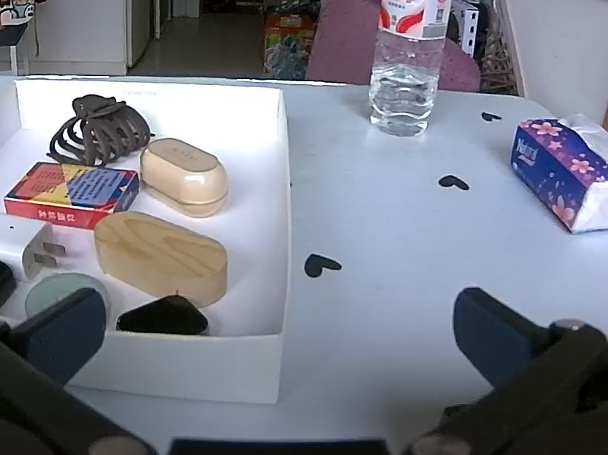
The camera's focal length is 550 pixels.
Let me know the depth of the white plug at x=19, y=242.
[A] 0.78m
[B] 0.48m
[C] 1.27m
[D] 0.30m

[D]

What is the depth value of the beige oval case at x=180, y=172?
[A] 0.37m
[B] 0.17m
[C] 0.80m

[A]

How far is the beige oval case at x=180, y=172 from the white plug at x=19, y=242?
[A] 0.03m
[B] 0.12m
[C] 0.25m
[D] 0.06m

[B]

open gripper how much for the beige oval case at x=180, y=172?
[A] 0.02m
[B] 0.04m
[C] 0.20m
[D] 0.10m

[B]

